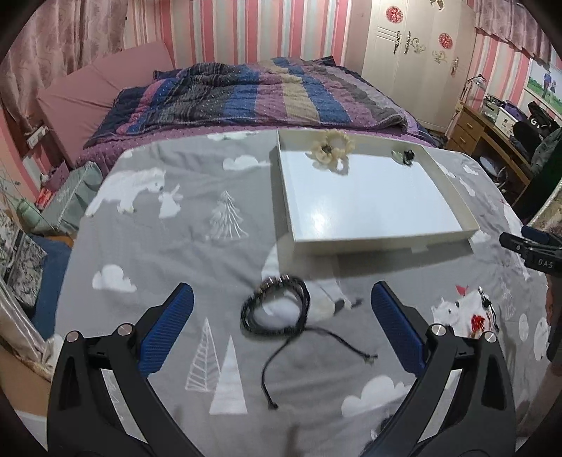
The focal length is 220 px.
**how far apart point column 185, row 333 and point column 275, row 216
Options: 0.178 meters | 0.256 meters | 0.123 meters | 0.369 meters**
0.178 meters

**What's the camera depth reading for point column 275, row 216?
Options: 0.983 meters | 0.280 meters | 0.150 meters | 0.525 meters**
0.280 meters

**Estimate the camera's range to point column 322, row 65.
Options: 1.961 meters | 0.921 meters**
1.961 meters

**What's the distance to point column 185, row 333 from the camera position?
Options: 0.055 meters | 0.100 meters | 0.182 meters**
0.182 meters

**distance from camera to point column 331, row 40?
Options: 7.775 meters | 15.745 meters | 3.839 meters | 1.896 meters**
1.896 meters

